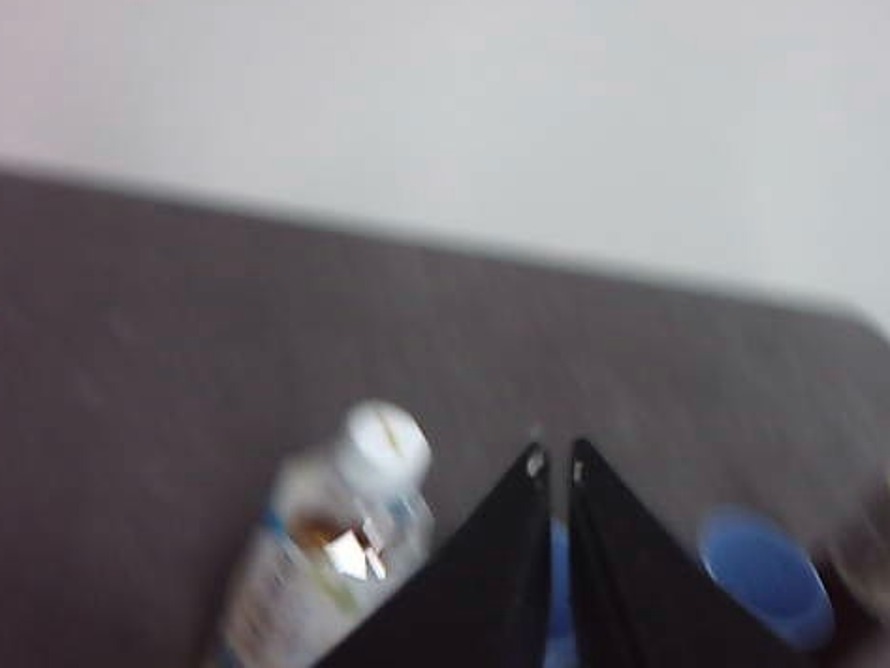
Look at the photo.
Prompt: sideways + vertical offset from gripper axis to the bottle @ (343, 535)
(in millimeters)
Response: Move the gripper 82 millimeters left and 138 millimeters down.

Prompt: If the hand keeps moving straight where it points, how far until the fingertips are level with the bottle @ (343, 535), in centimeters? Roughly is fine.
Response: About 16 centimeters along the axis.

